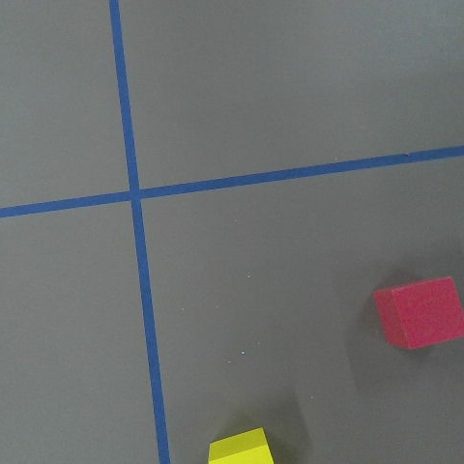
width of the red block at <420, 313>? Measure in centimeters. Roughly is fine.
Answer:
7 cm
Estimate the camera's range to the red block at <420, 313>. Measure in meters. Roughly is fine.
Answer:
0.37 m
